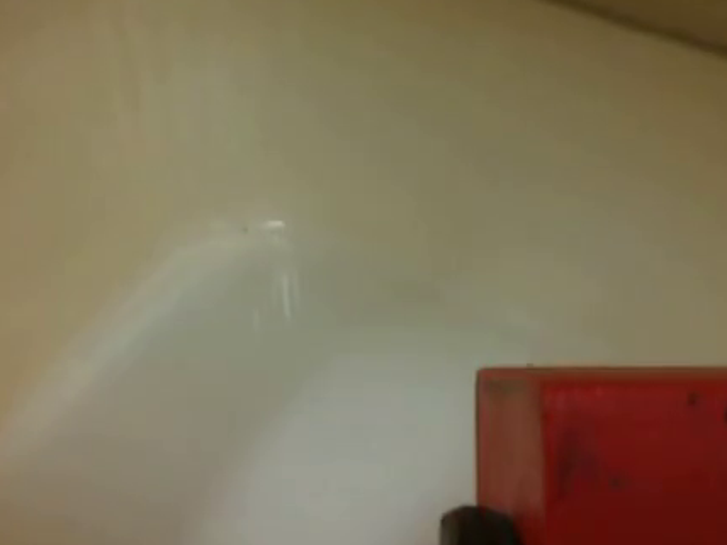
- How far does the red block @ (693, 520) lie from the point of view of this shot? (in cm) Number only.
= 9.1
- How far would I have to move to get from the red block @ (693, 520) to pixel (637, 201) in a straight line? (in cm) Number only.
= 22.3
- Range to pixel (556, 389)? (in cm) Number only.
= 9.5
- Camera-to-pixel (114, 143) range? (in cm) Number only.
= 32.9
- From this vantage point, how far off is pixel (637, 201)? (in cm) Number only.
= 30.5
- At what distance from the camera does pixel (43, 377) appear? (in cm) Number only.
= 33.8
